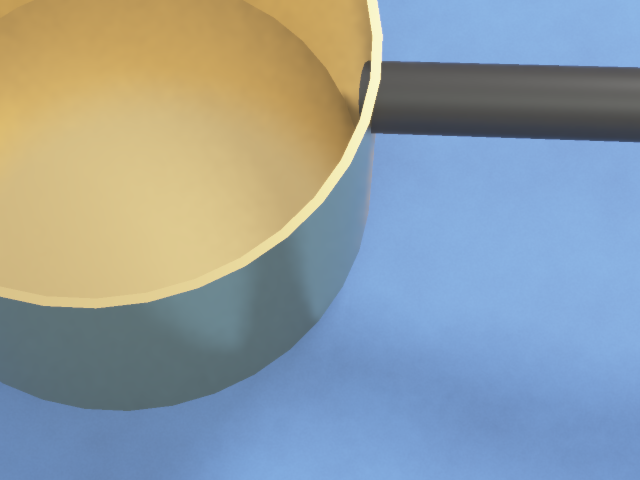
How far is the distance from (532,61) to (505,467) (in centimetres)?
14.9

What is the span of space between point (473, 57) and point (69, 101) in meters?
0.142

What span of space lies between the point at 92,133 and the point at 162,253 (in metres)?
0.052

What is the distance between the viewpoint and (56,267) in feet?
2.230

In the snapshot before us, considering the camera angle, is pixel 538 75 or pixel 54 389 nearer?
pixel 538 75

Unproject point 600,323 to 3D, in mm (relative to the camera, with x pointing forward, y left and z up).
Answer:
(674, -93, -28)

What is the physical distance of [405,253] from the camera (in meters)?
0.685

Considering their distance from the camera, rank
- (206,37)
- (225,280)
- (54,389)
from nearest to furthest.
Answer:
1. (225,280)
2. (54,389)
3. (206,37)

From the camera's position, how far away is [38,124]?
2.302 feet

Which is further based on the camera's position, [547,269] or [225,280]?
[547,269]

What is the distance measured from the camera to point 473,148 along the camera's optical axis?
27.58 inches

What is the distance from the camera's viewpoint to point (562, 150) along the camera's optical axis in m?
0.700

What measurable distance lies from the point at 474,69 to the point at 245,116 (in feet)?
0.407

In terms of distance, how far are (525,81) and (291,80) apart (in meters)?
0.133

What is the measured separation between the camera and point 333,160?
0.695 metres

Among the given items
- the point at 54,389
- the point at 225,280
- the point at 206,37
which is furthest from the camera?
the point at 206,37

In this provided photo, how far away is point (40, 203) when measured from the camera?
2.262ft

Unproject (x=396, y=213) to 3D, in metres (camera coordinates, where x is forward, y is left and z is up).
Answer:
(0.691, -0.026, 0.009)

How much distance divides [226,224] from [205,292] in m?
0.104

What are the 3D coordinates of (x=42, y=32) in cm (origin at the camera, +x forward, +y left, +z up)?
(71.7, 9.8, 7.3)

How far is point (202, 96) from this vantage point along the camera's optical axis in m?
0.705

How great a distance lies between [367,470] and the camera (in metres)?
0.654
